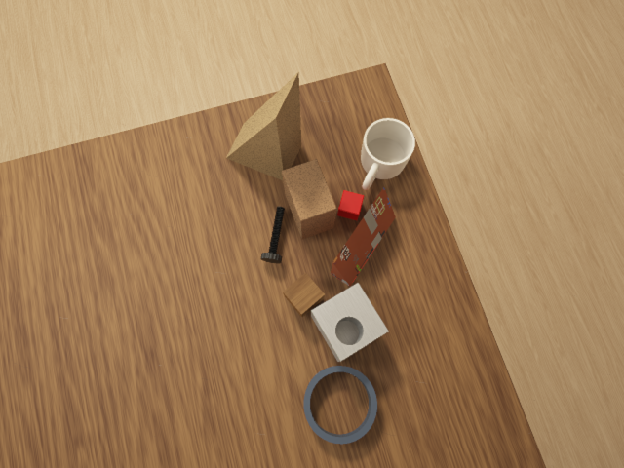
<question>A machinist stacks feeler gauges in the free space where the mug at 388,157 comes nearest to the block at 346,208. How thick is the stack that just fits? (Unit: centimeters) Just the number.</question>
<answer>0.8</answer>
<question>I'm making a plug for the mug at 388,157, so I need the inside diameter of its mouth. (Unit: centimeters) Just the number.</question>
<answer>6.4</answer>
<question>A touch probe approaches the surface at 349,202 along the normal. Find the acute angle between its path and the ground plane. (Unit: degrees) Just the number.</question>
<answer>90</answer>
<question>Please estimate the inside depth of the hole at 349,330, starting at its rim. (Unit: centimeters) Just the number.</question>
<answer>5.3</answer>
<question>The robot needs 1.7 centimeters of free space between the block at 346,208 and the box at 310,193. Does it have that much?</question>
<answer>no</answer>
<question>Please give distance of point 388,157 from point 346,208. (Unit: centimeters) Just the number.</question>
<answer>11.0</answer>
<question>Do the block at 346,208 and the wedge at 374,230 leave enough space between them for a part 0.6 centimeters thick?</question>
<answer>yes</answer>
